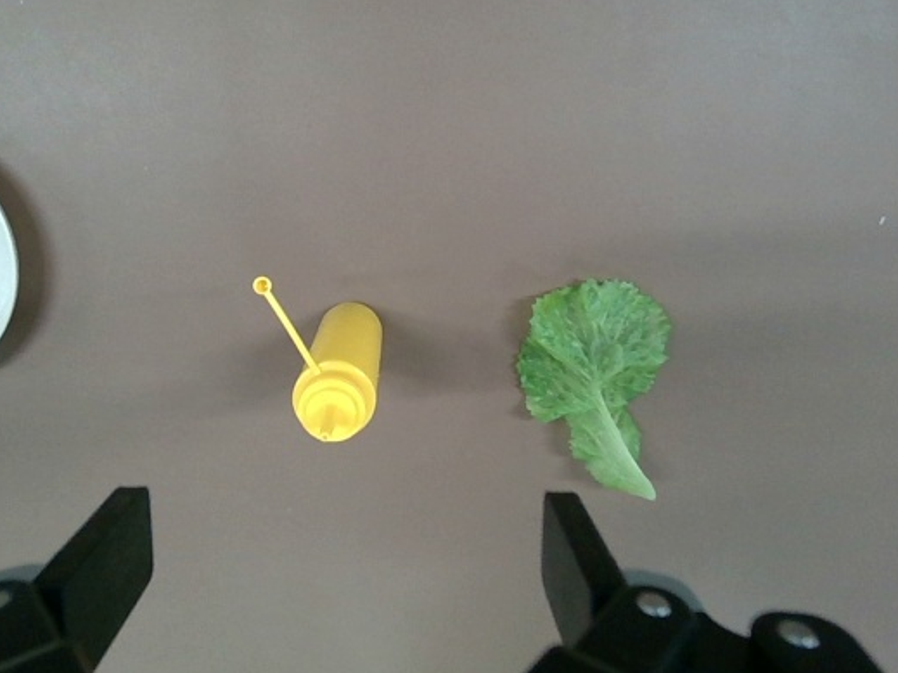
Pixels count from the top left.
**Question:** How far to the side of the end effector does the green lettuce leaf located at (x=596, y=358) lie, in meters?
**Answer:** 0.161 m to the right

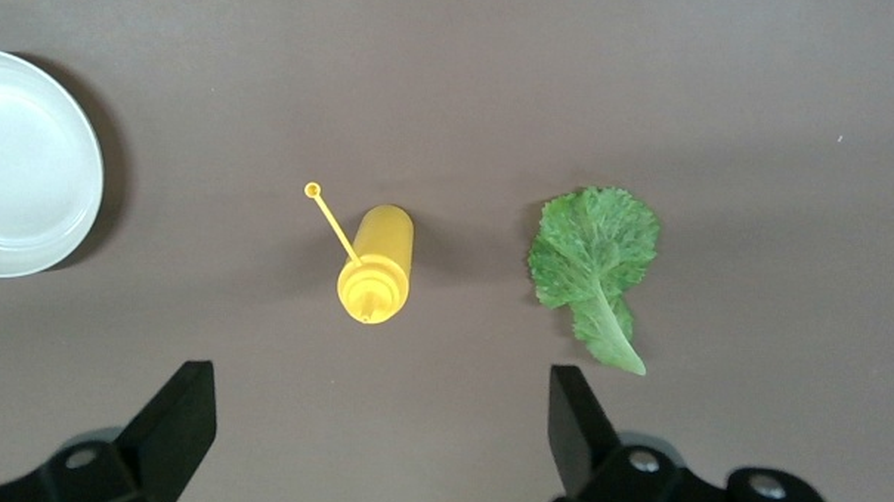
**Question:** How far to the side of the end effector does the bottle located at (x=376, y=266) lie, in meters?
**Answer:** 0.019 m to the left

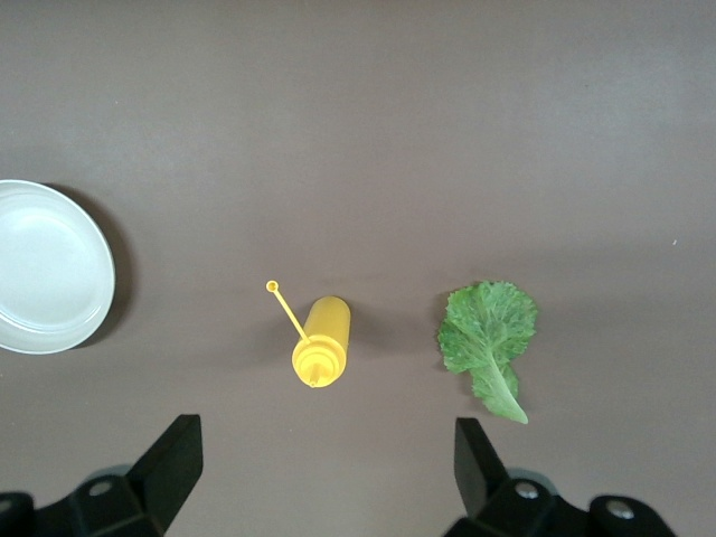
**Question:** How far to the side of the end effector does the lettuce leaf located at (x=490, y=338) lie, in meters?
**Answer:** 0.162 m to the right

